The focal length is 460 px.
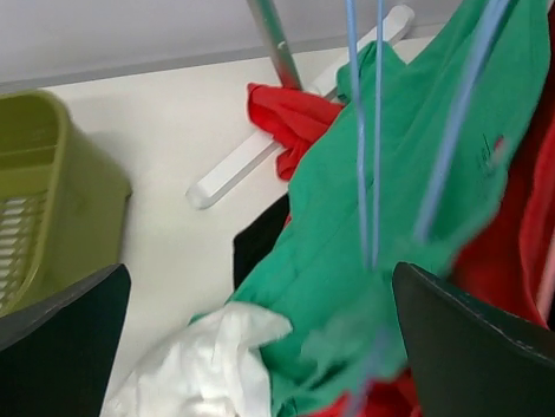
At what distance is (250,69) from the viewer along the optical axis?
2.198 ft

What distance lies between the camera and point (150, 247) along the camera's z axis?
1.993 feet

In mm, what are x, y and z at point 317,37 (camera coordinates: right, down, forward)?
(56, -244, 666)

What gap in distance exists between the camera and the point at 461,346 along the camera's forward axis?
10.2 centimetres

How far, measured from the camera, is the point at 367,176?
0.47 meters

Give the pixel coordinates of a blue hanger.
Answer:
(361,131)

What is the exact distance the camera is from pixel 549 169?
245mm

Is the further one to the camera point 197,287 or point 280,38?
point 197,287

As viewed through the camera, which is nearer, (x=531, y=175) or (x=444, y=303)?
(x=444, y=303)

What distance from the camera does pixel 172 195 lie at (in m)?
0.63

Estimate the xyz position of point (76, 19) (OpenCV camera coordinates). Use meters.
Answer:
(-0.295, -0.277, 0.669)

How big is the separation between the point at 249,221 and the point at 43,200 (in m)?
0.33

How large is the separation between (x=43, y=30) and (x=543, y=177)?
2.359 ft

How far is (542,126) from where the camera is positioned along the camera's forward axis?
0.27 m

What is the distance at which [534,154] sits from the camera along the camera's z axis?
273 millimetres

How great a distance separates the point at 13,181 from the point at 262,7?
49.2cm

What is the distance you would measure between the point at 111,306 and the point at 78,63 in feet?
2.43

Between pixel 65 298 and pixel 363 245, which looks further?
pixel 363 245
